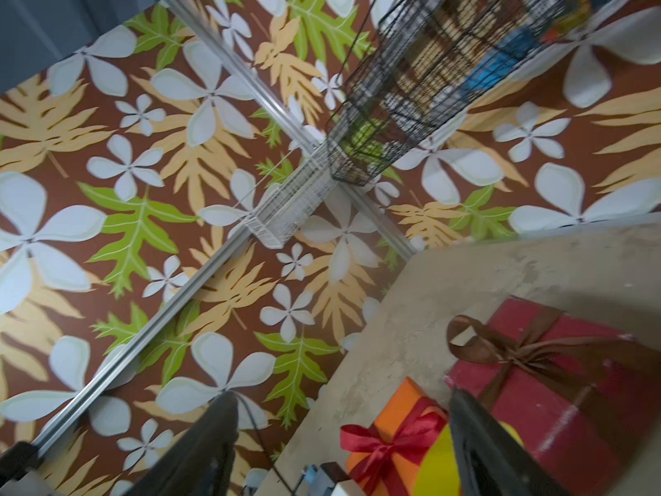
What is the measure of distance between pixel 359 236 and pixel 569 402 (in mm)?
669

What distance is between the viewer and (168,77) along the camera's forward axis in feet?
2.368

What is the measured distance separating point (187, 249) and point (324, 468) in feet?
1.895

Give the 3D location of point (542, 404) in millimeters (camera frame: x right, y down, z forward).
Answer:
(183, 125, 231)

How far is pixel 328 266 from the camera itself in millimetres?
818

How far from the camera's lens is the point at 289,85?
0.696 meters

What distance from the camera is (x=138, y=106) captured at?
69.3 centimetres

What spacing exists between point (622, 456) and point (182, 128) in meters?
0.906

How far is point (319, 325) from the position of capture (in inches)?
31.17

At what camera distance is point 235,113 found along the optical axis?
2.524 feet

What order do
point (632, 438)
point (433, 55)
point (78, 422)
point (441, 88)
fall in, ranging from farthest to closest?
point (78, 422) > point (441, 88) > point (433, 55) > point (632, 438)

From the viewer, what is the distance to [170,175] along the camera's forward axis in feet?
2.299

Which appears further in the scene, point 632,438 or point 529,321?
point 529,321

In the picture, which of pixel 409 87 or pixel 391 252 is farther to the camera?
pixel 391 252

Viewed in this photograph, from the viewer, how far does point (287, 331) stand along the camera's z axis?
2.496 ft

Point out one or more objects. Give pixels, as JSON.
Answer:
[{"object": "yellow ribbon", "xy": [436, 463]}]

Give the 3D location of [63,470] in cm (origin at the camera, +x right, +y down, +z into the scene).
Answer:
(-53.6, 41.8, 58.4)

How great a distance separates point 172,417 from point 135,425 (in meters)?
0.069
